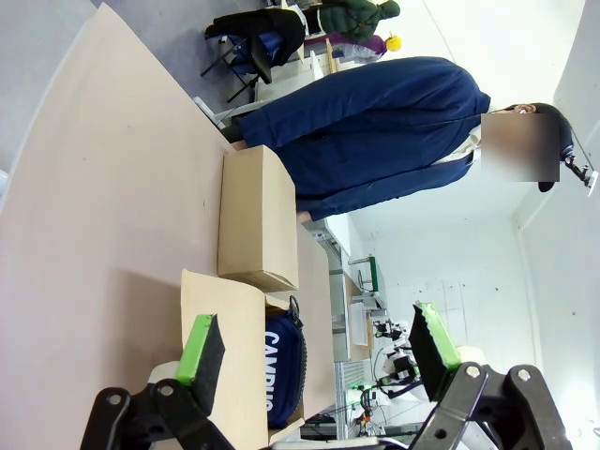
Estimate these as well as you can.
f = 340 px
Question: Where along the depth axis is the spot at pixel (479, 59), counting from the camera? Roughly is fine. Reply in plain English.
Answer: The distance from the camera to the spot at pixel (479, 59) is 2389 millimetres.

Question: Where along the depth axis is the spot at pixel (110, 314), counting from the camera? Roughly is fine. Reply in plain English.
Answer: The distance from the camera to the spot at pixel (110, 314) is 327 millimetres.

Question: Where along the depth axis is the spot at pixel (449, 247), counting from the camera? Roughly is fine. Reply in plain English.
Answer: The distance from the camera to the spot at pixel (449, 247) is 3848 millimetres.

